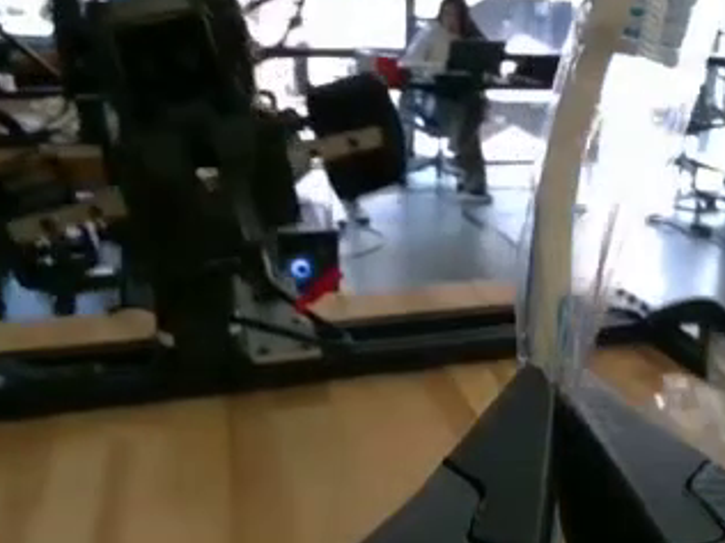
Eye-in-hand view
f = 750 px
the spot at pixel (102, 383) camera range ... 531 mm
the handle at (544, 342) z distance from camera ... 101 mm
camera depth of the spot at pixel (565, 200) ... 100 mm
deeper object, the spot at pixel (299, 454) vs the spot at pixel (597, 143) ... the spot at pixel (299, 454)
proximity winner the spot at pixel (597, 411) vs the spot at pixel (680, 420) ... the spot at pixel (597, 411)
